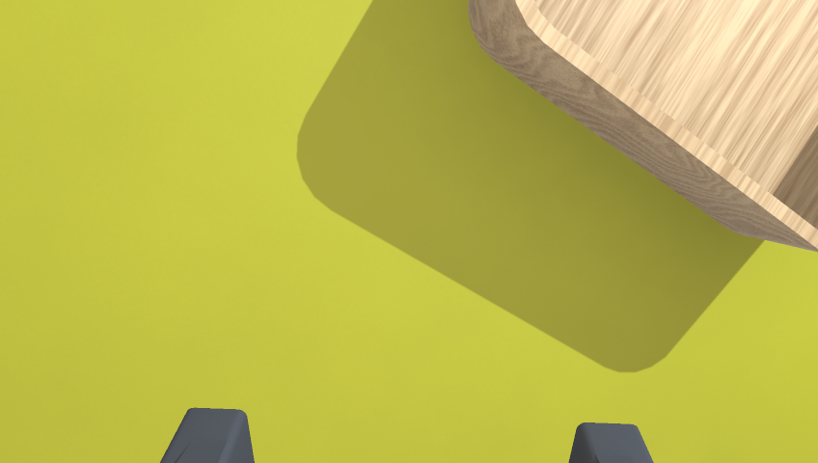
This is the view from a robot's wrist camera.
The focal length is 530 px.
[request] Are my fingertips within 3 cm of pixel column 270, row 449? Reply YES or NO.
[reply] NO
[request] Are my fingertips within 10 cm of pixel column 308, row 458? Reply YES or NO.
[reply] YES
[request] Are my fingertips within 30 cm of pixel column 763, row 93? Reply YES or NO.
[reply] YES
